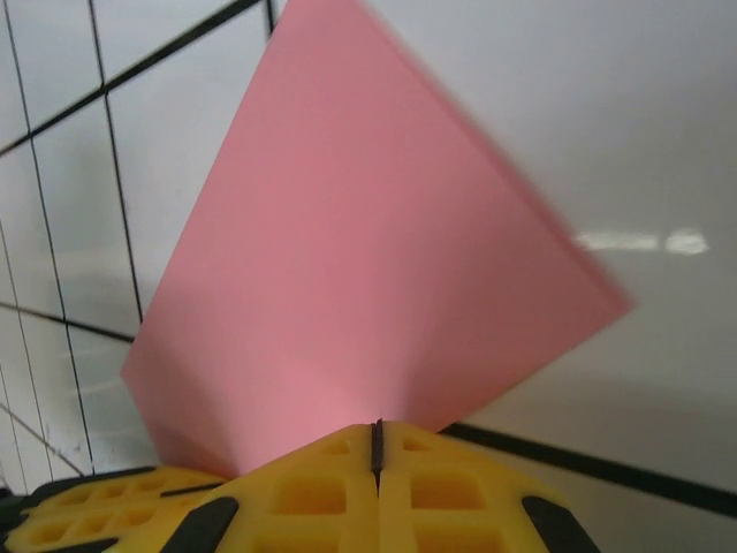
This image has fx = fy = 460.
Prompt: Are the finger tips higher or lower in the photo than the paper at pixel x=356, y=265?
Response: Lower

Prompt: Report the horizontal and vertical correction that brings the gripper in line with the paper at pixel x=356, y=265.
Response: Left: 0.5cm; up: 2.9cm

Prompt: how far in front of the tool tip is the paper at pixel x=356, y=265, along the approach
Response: 2.6cm

